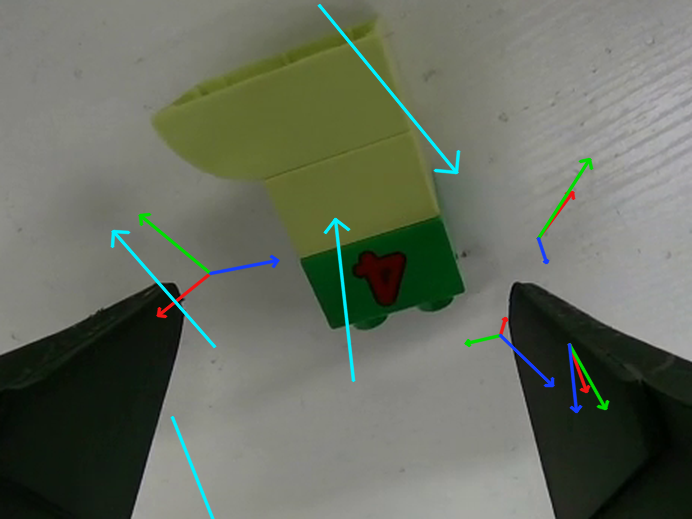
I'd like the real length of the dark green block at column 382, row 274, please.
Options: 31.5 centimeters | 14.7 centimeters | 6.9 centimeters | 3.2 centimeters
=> 3.2 centimeters
